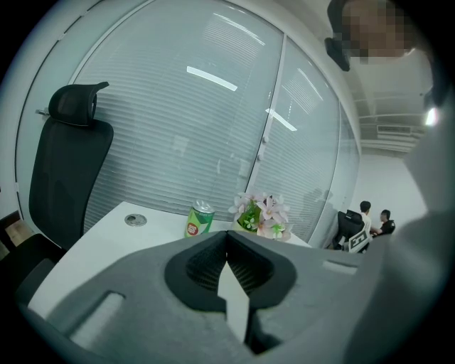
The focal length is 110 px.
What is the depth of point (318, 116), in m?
0.671
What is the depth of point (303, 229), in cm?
87.6
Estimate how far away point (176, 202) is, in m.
0.429
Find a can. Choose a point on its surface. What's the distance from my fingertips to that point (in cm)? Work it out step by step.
Where the fingertips would meet: pixel (235, 230), depth ≈ 11.0 cm
Can: pixel (200, 220), depth ≈ 24.7 cm
Ahead = object depth - fingertip depth = 24.7 - 11.0 = 13.7 cm
Right of the fingertips ≈ -7.6 cm
Down from the fingertips ≈ 4.3 cm
Total distance = √(ahead² + right² + down²) = √(13.7² + (-7.6)² + 4.3²) = 16.2 cm
